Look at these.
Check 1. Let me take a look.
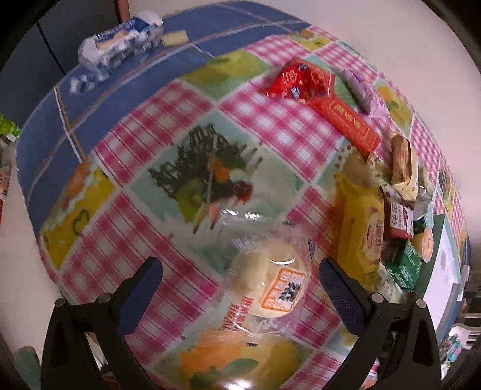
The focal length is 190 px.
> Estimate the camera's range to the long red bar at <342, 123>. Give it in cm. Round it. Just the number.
18
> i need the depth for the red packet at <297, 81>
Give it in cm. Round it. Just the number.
16
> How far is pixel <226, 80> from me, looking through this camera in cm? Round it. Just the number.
18
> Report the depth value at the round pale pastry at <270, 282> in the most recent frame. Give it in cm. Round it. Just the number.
10
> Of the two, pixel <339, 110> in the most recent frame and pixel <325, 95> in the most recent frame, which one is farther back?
pixel <339, 110> in the most recent frame
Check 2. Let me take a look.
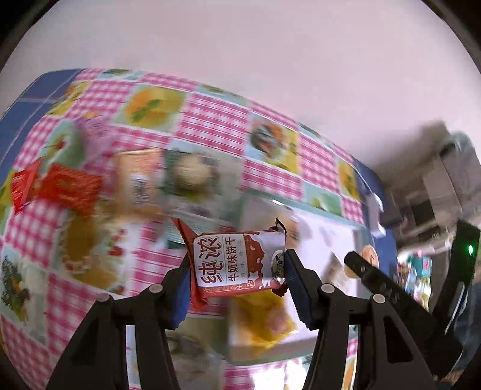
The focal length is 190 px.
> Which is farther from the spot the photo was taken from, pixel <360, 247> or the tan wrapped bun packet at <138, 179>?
pixel <360, 247>
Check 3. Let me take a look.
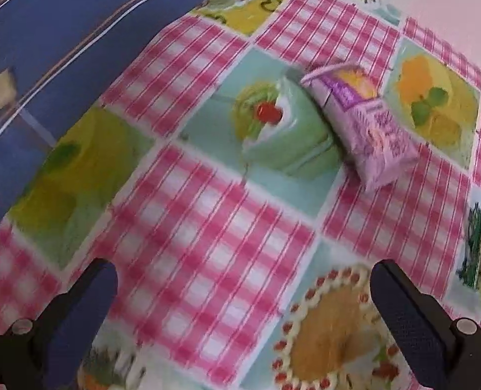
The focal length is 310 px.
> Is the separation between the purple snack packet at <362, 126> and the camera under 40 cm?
yes
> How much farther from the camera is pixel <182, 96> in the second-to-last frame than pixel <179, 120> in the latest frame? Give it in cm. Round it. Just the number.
8
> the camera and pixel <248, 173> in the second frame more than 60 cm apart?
no
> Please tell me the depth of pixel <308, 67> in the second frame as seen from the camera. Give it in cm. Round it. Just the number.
28
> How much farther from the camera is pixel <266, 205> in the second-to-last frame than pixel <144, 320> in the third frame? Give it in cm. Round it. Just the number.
8
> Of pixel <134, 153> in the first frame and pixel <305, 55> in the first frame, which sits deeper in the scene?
pixel <305, 55> in the first frame
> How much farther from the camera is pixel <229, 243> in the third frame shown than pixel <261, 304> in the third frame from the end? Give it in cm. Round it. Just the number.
10
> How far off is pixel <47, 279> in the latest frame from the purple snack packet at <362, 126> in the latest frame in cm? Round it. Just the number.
24
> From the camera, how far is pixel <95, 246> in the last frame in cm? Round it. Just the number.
18
